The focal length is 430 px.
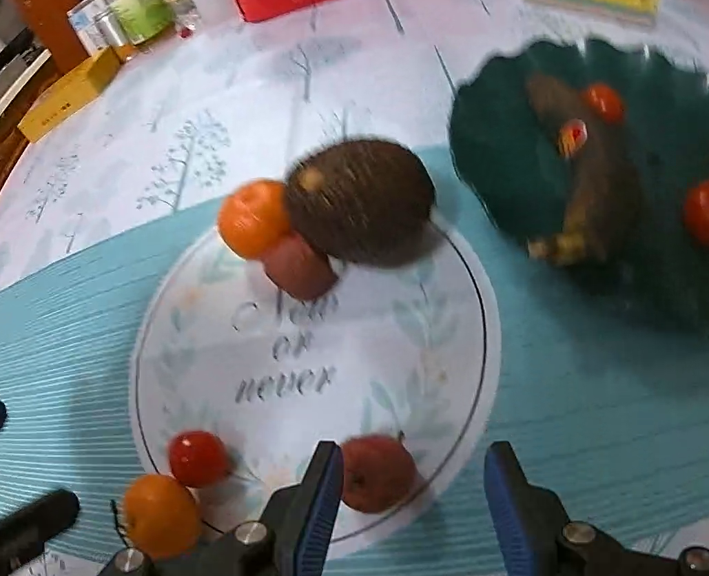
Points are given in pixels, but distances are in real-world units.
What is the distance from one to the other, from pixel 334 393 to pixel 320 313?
0.135 feet

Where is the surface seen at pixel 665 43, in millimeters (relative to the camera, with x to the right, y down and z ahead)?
(278, -251, 269)

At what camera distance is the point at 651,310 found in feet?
0.460

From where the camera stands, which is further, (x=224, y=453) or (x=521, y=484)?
(x=224, y=453)

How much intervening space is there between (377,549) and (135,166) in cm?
35.5

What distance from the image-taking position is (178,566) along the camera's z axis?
66 mm

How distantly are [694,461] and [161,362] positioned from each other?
0.269 m

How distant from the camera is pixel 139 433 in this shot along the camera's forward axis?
0.198m

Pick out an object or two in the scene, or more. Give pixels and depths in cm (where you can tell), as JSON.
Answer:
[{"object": "dark green plate", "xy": [653, 295], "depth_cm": 14.8}, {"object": "small red apple", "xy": [376, 473], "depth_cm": 13.6}, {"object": "yellow carton", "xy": [67, 96]}, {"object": "reddish fruit", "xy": [298, 268], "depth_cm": 19.0}, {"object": "dark banana", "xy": [601, 191], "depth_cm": 15.5}, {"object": "white printed circle", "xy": [309, 351], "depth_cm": 19.5}]

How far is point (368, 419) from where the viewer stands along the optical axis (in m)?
0.171

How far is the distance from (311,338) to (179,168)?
20.2 centimetres

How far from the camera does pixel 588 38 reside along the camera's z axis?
236 millimetres

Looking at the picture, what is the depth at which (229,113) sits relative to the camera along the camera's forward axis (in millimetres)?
329

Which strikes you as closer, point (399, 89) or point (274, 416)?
point (274, 416)

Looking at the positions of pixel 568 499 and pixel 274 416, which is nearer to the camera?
pixel 568 499

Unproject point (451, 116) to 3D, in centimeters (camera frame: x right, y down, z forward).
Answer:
(5.1, -9.8, 21.8)

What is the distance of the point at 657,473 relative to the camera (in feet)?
0.411

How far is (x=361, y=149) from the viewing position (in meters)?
0.167
